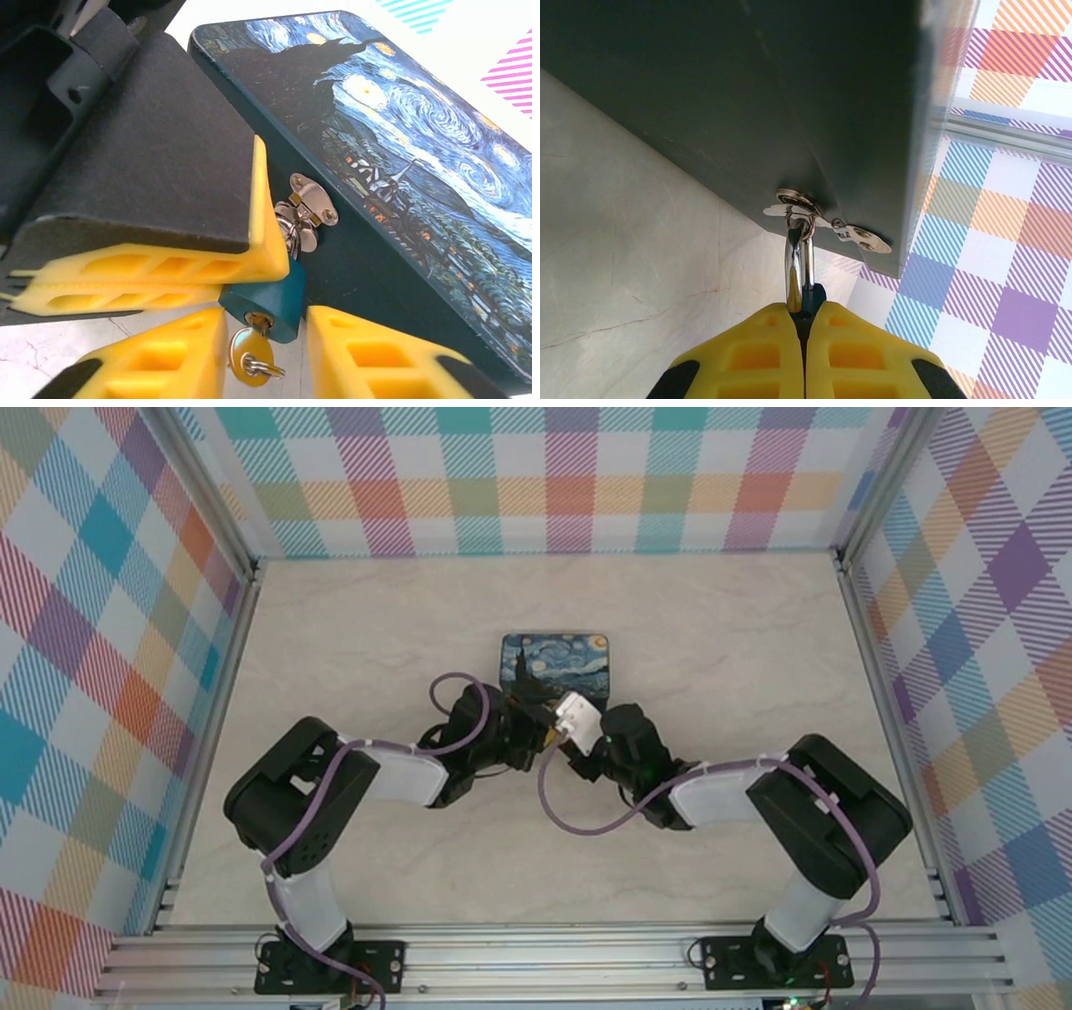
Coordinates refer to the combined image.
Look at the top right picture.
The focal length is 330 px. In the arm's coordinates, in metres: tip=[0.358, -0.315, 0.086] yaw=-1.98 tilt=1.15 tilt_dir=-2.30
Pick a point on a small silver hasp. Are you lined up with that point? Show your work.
Small silver hasp: at (799, 204)
Where the gripper would land if lowered straight down: (639, 249)
Error right in the picture ≈ 0.021 m
Error up in the picture ≈ 0.024 m
Picture right, in the arm's axes = (cos(yaw), sin(yaw)) = (cos(-1.98), sin(-1.98)) = (-0.398, -0.917)
Picture up, in the arm's axes = (-sin(yaw), cos(yaw)) = (0.917, -0.398)
Move = error right × picture right + error up × picture up = 0.021 × (-0.398, -0.917) + 0.024 × (0.917, -0.398) = (0.014, -0.029) m
Target = tip + move = (0.358, -0.315) + (0.014, -0.029) = (0.372, -0.344) m
Length of the move = √(0.014² + (-0.029)²) = 0.032 m
Lined up (within 0.02 m)? 0.032 ≥ 0.02, so no
